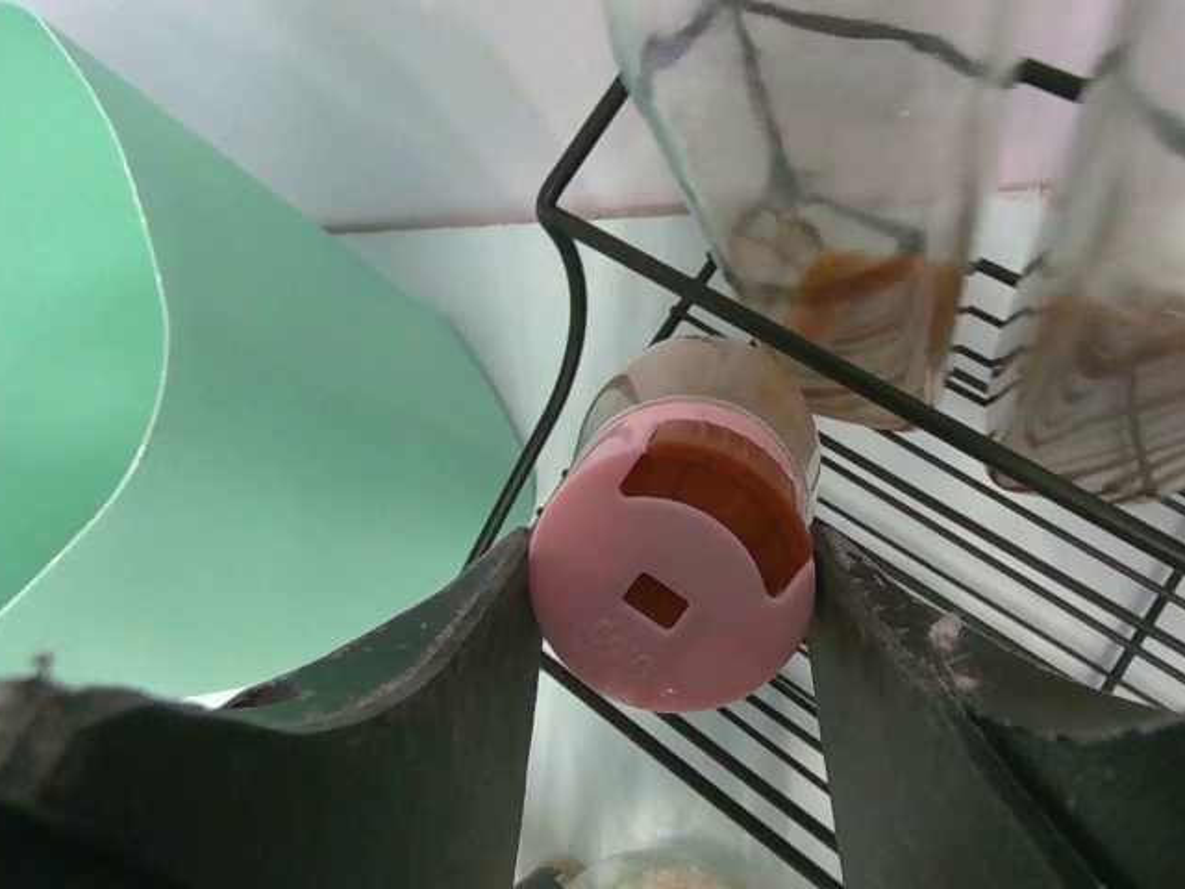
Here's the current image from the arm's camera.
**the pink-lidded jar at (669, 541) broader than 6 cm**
no

